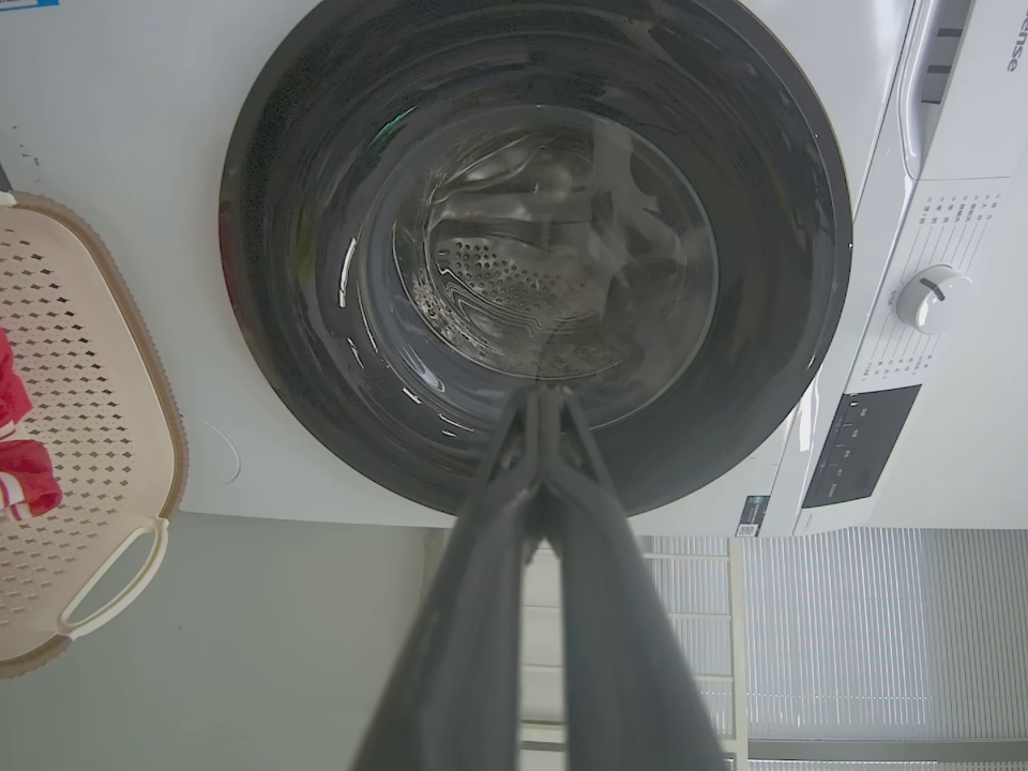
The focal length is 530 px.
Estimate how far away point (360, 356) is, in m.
0.485
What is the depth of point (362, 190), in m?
0.417
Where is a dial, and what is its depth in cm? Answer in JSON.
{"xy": [933, 298], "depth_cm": 42.6}
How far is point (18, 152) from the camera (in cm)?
41.0
